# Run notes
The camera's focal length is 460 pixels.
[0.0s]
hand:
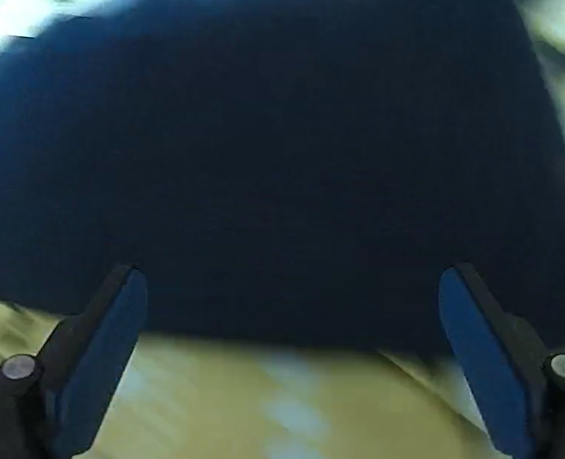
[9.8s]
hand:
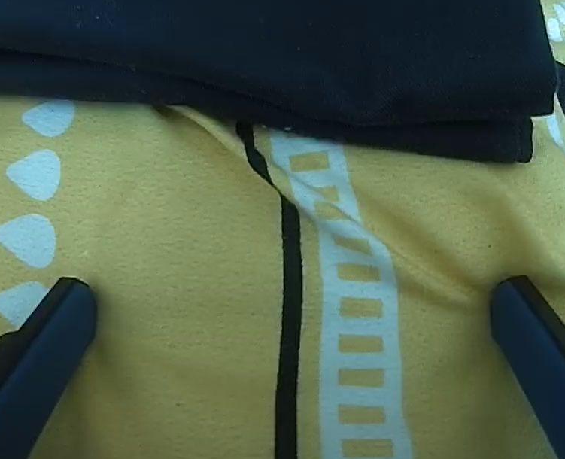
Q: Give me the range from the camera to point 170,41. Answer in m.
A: 0.099
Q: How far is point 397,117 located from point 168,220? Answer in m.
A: 0.057
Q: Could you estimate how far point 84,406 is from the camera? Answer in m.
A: 0.091
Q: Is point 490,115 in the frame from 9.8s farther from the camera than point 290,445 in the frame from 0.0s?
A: No.
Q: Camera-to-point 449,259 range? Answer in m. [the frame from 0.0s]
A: 0.188
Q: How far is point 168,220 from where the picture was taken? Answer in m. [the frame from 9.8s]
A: 0.105
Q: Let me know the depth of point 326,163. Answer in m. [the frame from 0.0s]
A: 0.230
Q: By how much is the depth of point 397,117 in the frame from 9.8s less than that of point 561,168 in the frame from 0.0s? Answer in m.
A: 0.090
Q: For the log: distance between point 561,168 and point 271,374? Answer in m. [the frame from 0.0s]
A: 0.160
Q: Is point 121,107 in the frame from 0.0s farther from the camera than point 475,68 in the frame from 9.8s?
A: Yes.
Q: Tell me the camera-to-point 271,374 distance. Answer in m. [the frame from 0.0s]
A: 0.191
